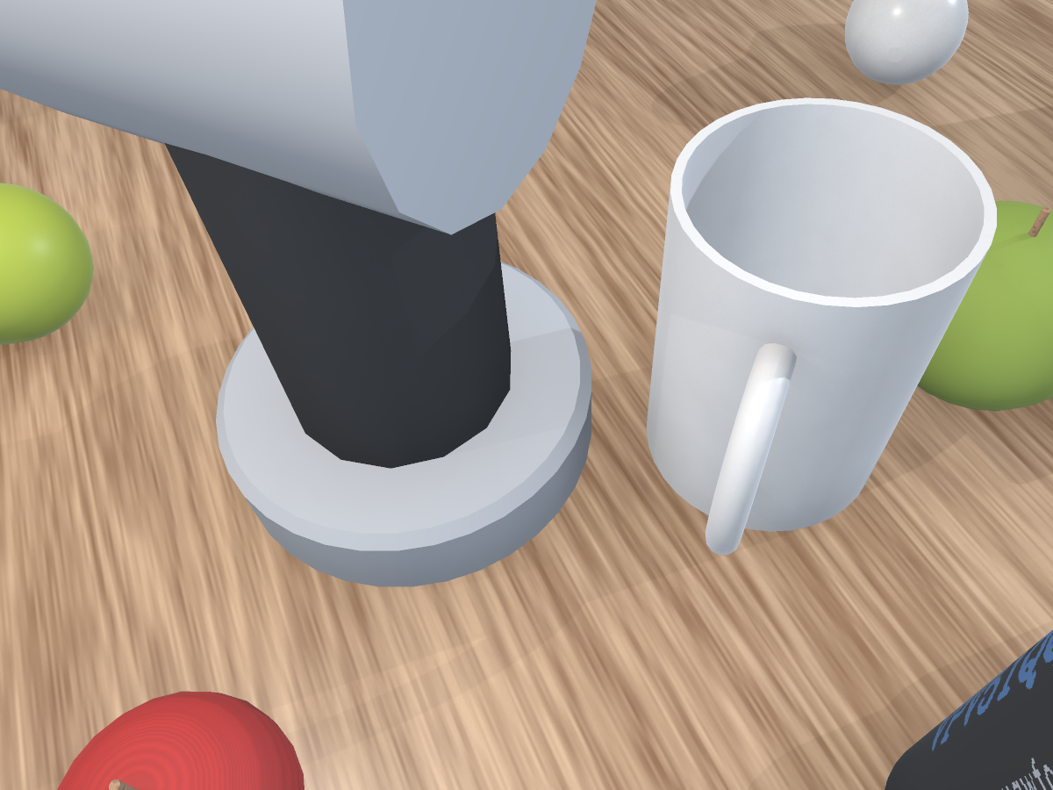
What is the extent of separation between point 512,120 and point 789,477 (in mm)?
143

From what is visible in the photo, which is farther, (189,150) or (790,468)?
(790,468)

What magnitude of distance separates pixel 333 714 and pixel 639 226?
0.793 ft

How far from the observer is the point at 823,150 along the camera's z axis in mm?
255

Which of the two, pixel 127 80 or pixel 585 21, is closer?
pixel 127 80

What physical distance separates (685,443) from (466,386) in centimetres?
7.5

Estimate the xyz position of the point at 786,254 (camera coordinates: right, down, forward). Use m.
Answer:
(0.090, -0.049, 0.291)

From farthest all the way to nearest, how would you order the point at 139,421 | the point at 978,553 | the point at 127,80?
the point at 139,421, the point at 978,553, the point at 127,80

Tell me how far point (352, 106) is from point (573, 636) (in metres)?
0.19

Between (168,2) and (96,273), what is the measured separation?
289 mm

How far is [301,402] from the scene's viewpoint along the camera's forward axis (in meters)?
0.26

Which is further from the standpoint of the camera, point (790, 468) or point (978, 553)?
point (978, 553)

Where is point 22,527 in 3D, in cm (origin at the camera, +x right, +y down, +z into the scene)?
(-18.4, 4.9, 30.6)

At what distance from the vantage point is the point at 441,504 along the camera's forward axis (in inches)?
10.31

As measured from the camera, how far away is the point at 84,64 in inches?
6.04

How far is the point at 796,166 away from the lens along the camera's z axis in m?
0.26

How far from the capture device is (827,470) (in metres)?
0.26

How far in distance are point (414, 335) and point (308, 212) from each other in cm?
5.0

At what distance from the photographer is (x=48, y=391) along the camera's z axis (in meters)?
0.34

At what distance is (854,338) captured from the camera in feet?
0.68

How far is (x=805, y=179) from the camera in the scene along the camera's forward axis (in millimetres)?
265

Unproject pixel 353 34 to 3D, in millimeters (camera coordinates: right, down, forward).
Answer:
(-25, -53, 122)

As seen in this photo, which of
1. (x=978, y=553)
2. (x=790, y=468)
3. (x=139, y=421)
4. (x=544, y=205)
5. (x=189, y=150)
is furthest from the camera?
(x=544, y=205)
